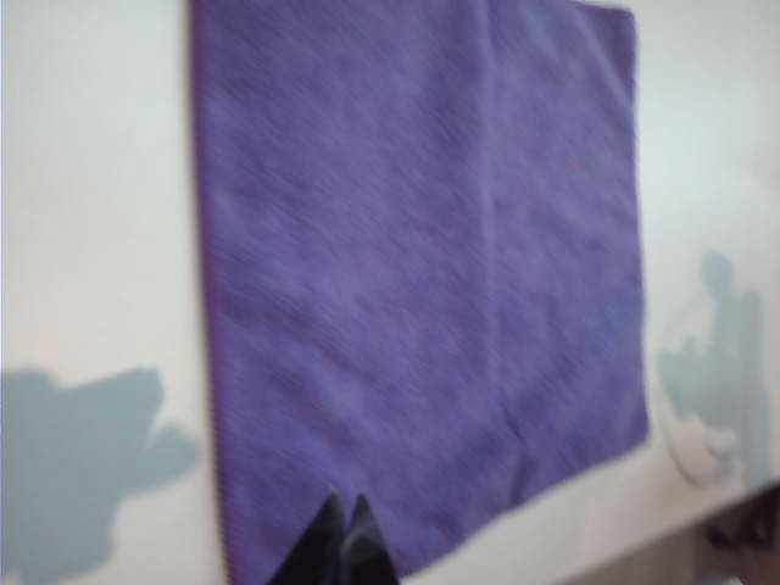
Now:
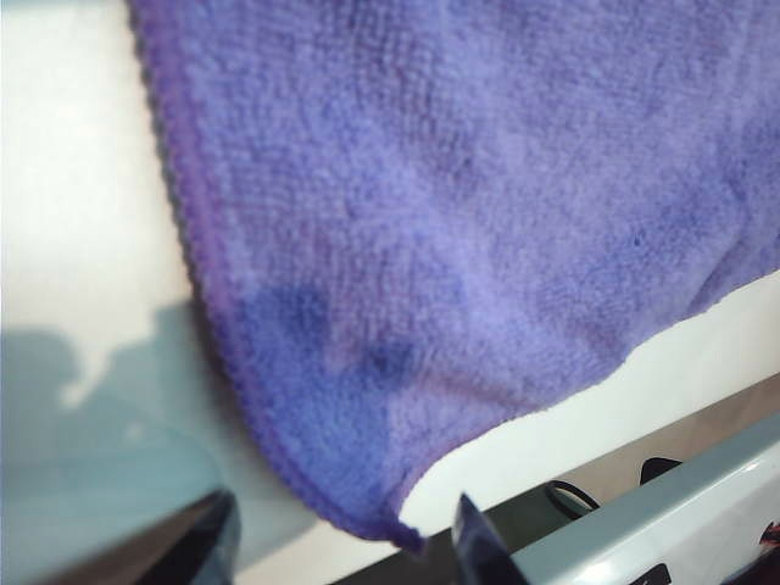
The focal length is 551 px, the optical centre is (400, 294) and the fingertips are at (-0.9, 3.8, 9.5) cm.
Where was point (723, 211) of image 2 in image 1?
[508, 443]
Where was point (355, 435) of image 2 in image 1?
out of view
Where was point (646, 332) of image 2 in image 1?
[478, 519]
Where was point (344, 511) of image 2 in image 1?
out of view
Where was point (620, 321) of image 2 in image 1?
[454, 512]
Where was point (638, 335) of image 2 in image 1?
[468, 521]
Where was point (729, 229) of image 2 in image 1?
[513, 453]
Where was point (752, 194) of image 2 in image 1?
[528, 431]
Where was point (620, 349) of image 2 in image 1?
[459, 530]
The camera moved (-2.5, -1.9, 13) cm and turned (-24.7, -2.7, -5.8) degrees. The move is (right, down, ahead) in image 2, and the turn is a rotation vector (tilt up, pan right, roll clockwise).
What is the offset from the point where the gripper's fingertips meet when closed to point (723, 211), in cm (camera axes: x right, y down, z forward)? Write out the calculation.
Same point in image 1: (508, 443)
Lens distortion: small
Corrected for the turn = (508, 443) rotated by (24.7, 2.7, 5.8) degrees = (529, 213)
Disparity in x = 529 - 723 = -194 px
Pixels from centre = 529 - 400 = 129 px
Depth = (focal length * move right - pixels from centre * move ahead) / disparity = (551 * (-2.5) - 129 * 13) / (-194) = (-1377.5 - 1677) / (-194) = -3054.5 / (-194) = 15.7 cm
Right of the camera = (x - centre x) * depth / focal length = (723 - 400) * 15.7 / 551 = 9.2 cm
Down from the camera = (y - centre y) * depth / focal length = (211 - 294) * 15.7 / 551 = -2.4 cm
Offset = (right, down, depth) - fingertips = (9.2, -2.4, 15.7) - (-0.9, 3.8, 9.5) = (10.1, -6.2, 6.2) cm
If I closed now, would that point be between the fingertips? no
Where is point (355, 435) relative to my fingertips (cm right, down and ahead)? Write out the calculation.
Same point in image 1: out of view, so can't triangulate
Depth: about 11.6 cm
Right of the camera = (x - centre x) * depth / focal length = (355 - 400) * 11.6 / 551 = -0.9 cm
Down from the camera = (y - centre y) * depth / focal length = (435 - 294) * 11.6 / 551 = 3.0 cm
Offset = (right, down, depth) - fingertips = (-0.9, 3.0, 11.6) - (-0.9, 3.8, 9.5) = (0.0, -0.8, 2.1) cm
If I closed now, would that point be between the fingertips? no
